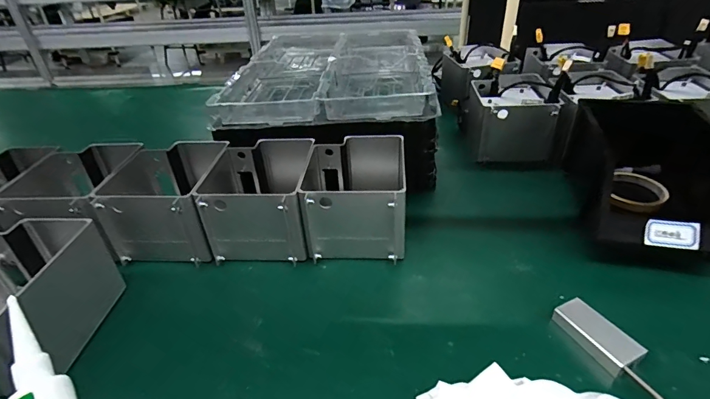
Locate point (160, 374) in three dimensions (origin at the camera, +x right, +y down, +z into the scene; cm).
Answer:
(-19.5, 17.6, 39.9)

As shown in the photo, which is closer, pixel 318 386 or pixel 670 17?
pixel 318 386

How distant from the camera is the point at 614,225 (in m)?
0.461

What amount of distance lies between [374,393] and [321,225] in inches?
8.13

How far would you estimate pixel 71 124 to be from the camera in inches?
47.73

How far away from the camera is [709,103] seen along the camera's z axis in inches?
24.27

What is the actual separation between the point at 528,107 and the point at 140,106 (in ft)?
4.111

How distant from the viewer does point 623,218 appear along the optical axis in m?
0.460

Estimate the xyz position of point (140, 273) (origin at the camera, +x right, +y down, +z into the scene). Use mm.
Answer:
(-286, 99, 530)

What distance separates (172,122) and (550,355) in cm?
149.4

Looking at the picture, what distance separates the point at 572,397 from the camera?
349 mm

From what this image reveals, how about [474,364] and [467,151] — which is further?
[467,151]

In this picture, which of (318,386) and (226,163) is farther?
(226,163)

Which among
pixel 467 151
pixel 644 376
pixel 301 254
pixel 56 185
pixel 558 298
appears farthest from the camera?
pixel 467 151

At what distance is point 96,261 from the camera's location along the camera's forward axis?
0.451 m

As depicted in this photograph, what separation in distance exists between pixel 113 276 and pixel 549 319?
50.6cm

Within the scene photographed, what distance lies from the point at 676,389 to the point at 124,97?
1489 millimetres

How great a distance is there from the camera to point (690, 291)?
0.447 metres

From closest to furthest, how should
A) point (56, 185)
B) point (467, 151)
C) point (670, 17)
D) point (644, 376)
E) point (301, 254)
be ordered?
point (644, 376) → point (301, 254) → point (56, 185) → point (467, 151) → point (670, 17)

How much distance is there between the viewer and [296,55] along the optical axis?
962mm

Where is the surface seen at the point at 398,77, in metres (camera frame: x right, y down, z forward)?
(0.084, -0.234, 0.763)

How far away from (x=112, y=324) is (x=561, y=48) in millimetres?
965

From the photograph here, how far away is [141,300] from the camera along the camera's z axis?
491 mm
